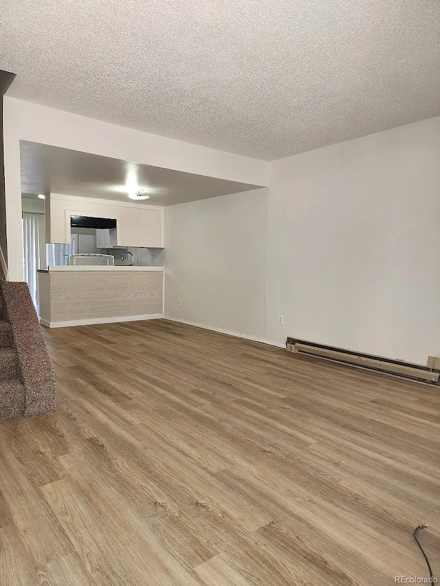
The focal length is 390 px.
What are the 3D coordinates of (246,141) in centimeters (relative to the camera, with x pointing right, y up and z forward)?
(28, 162, 413)

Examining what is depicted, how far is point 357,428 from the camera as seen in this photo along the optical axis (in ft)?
8.46

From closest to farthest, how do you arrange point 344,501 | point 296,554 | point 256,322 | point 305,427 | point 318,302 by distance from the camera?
point 296,554 < point 344,501 < point 305,427 < point 318,302 < point 256,322

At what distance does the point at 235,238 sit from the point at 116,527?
4441 mm

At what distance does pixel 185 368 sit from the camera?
155 inches

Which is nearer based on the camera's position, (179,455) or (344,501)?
(344,501)

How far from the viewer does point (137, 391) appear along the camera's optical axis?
10.5ft

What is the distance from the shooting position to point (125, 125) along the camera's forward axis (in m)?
3.70

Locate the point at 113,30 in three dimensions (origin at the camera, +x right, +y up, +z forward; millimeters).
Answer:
(-595, 1463, 2150)

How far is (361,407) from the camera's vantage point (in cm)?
297

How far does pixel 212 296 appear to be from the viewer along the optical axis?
6082 mm

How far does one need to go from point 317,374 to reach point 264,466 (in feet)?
6.19

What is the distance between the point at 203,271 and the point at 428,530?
4949 mm

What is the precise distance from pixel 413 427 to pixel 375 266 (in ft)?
5.76

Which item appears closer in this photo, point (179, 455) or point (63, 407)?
point (179, 455)

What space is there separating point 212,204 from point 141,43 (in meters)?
3.74

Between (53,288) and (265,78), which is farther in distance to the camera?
(53,288)

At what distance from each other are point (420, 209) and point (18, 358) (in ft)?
11.8

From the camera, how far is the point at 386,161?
3.79 metres

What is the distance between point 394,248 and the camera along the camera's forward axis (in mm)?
3738

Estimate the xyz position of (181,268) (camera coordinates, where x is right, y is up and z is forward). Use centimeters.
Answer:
(-68, 42, 673)

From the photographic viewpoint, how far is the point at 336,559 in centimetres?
142

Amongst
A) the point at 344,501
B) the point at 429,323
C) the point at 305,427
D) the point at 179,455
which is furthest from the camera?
the point at 429,323
